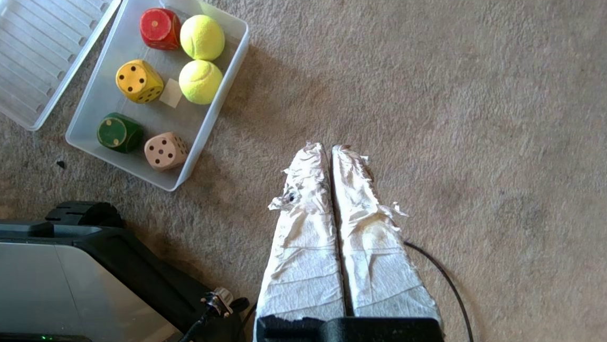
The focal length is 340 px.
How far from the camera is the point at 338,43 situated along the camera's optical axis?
0.566 meters

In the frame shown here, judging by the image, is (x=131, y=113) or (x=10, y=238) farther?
(x=131, y=113)

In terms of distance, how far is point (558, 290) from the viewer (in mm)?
603

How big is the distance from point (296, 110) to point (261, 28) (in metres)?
0.146

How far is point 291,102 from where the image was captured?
0.572 metres

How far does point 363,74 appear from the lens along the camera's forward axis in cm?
56.8

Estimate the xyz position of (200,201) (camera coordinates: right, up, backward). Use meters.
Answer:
(-0.177, -0.053, -0.581)

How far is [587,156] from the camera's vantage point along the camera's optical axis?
58.5cm

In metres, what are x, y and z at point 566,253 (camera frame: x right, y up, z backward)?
(0.459, -0.145, -0.598)

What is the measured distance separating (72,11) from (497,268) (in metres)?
0.841

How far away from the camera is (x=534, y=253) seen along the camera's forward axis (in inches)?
23.45

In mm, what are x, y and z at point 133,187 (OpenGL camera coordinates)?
(-293, -29, -581)

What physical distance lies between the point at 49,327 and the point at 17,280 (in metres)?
0.057

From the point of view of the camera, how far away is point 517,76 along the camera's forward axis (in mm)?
568

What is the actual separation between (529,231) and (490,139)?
17.7cm

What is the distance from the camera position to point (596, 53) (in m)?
0.572

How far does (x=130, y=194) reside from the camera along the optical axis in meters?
0.582

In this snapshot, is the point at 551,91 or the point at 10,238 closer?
the point at 10,238

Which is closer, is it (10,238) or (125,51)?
(10,238)

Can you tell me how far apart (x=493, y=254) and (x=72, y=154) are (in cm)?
74.6

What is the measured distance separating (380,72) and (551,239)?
41.5 cm
